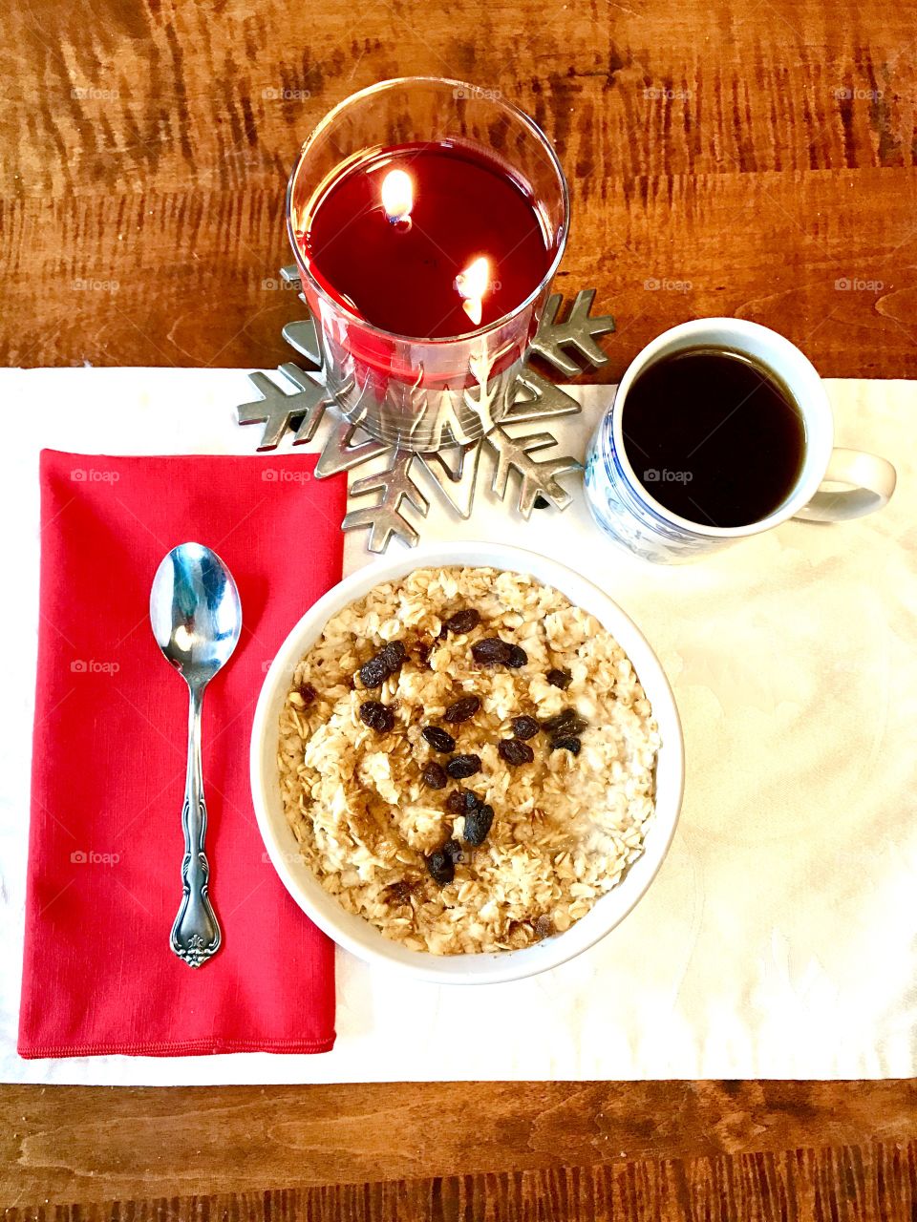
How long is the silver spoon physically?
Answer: About 17.0 cm.
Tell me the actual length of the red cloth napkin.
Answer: About 24.0 cm.
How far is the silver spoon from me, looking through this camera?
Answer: About 54.9 cm.
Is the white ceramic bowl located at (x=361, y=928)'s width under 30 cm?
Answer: Yes.
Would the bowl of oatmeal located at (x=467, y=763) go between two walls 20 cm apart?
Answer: Yes.
